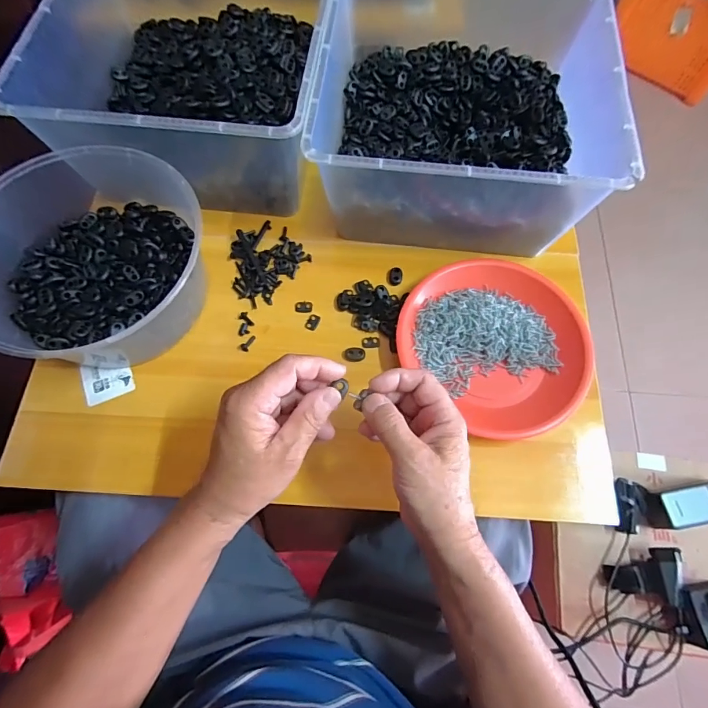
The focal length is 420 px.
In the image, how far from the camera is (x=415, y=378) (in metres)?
0.330

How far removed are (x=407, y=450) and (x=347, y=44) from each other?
1.681 feet

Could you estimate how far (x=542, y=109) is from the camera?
496 mm

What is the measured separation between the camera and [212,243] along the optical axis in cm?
49.6

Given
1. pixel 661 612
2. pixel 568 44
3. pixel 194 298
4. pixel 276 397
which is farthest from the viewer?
pixel 661 612

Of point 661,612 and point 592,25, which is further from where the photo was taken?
point 661,612

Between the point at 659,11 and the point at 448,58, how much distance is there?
1.189 metres

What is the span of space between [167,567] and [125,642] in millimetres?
52

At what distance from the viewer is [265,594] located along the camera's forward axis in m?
0.453

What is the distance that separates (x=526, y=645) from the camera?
0.286m

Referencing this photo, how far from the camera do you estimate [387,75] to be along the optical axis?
52.2 cm

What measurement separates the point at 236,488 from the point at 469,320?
28.1 cm

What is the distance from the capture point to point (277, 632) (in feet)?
1.333

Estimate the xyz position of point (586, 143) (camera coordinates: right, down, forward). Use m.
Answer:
(0.250, -0.227, 0.450)

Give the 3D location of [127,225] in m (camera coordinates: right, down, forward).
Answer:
(-0.250, -0.143, 0.462)

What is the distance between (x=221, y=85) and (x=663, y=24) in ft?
4.735

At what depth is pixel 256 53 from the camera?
1.621ft

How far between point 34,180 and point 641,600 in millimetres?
941

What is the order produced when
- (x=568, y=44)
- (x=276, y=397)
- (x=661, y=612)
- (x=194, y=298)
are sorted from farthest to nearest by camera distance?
(x=661, y=612) → (x=568, y=44) → (x=194, y=298) → (x=276, y=397)

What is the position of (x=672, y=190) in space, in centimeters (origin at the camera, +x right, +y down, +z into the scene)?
(106.3, -54.5, 139.6)

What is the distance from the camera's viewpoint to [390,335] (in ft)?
1.485

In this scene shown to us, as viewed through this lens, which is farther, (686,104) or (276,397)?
(686,104)

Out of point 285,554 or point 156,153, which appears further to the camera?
point 285,554
